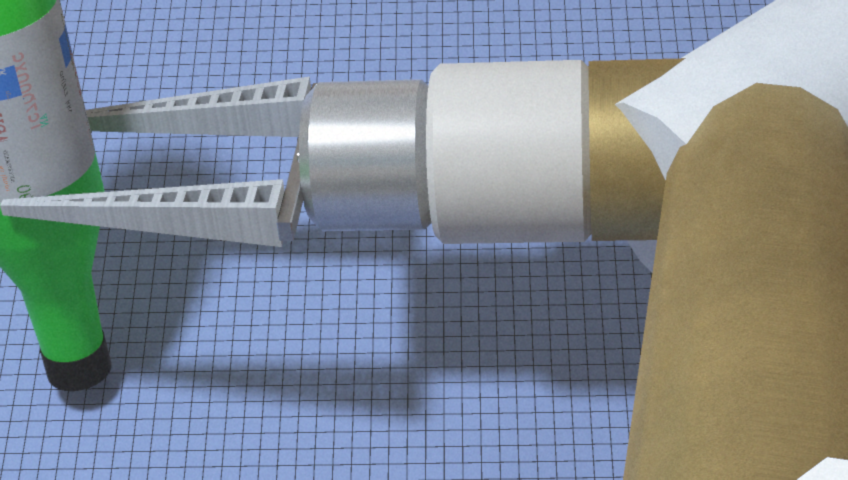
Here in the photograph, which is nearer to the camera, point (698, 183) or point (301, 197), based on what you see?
point (698, 183)

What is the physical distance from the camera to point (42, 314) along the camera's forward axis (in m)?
0.723

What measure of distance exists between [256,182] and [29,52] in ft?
0.333

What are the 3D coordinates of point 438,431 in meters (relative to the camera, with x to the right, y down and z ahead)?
(0.007, 0.088, 0.751)

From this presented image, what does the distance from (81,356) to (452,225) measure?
0.198 metres

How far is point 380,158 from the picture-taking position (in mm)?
646

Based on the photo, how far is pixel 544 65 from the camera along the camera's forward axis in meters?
0.655

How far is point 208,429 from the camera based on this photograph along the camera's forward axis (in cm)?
75.6

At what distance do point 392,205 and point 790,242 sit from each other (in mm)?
212

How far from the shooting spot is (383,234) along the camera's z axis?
0.817 metres

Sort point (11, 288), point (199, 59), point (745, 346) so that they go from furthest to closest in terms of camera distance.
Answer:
point (199, 59)
point (11, 288)
point (745, 346)

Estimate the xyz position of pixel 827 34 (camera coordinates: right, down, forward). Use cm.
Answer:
(15.6, -7.9, 63.1)

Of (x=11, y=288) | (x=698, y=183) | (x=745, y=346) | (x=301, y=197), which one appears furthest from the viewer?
(x=11, y=288)

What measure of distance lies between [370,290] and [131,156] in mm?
154

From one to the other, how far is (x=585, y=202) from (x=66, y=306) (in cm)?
24.0

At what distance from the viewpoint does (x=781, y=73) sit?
62.0 centimetres

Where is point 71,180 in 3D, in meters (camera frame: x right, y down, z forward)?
(-0.146, -0.025, 0.677)

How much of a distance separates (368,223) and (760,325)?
263mm

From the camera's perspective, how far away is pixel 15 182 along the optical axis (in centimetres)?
66.4

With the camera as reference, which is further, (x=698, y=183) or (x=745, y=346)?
(x=698, y=183)

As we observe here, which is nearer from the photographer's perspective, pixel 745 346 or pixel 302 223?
pixel 745 346

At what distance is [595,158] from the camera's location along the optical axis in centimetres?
63.1

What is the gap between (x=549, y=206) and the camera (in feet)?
2.101
